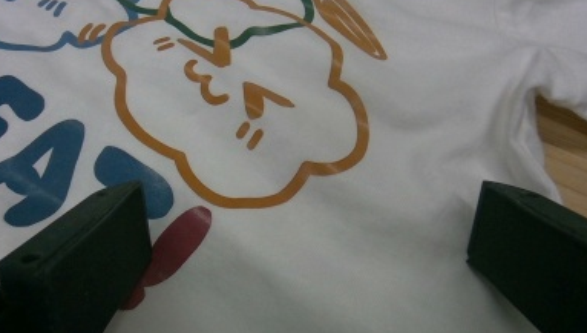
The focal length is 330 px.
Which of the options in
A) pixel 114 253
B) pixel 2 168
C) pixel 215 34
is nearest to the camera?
pixel 114 253

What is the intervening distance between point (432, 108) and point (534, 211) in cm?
4.8

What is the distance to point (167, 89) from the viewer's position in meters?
0.126

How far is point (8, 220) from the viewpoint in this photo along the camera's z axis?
86 millimetres

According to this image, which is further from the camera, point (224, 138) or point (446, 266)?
point (224, 138)

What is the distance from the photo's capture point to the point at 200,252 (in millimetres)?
85

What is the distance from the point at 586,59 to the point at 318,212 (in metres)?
0.117

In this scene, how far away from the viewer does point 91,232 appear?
6.2cm

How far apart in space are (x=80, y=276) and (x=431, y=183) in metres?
0.088

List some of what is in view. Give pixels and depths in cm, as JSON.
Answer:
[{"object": "orange cloud", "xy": [232, 102], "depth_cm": 12.4}]

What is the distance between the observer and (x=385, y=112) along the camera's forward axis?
109 mm

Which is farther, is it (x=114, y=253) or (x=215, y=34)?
(x=215, y=34)

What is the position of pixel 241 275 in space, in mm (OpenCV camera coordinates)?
(-13, 28, 83)

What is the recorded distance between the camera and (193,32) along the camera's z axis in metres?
0.140

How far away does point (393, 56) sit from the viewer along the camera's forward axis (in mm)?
126

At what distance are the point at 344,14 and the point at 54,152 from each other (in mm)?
124

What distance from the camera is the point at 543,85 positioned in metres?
0.113

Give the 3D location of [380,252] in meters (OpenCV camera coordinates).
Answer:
(0.023, 0.023, 0.089)
